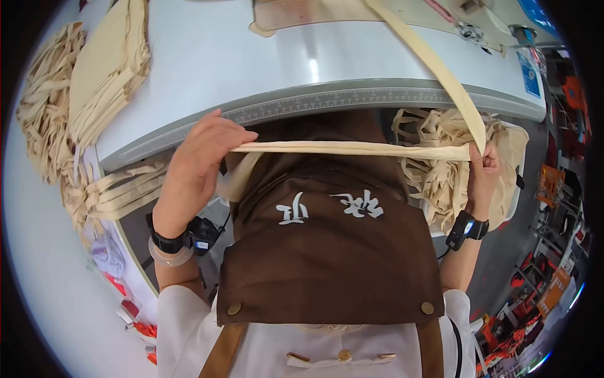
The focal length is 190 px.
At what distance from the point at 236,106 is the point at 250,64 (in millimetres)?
63

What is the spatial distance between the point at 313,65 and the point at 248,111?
0.356ft

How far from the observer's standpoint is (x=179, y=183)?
154 millimetres

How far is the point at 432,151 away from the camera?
7.96 inches

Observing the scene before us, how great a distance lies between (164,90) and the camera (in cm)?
23.2

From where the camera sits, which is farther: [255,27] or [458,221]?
[458,221]

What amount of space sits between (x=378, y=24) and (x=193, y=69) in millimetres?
275

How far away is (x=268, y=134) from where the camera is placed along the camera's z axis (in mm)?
381

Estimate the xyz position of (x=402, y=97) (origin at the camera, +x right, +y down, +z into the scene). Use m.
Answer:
(0.143, -0.125, 0.225)

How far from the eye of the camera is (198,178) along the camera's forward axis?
0.162m

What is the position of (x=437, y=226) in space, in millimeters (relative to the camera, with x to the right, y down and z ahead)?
(579, 171, 665)

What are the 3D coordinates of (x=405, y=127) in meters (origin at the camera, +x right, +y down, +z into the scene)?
(0.548, -0.310, 0.879)

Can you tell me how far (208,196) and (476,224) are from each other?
0.406 metres

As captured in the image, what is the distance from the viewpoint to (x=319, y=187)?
29.6 centimetres

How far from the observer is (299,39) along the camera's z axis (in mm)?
202

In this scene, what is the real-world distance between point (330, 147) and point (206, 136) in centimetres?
12.3

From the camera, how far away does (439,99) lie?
217 millimetres

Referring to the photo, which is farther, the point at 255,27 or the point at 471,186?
the point at 471,186

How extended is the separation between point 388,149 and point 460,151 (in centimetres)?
13.1

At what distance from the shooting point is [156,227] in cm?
18.3
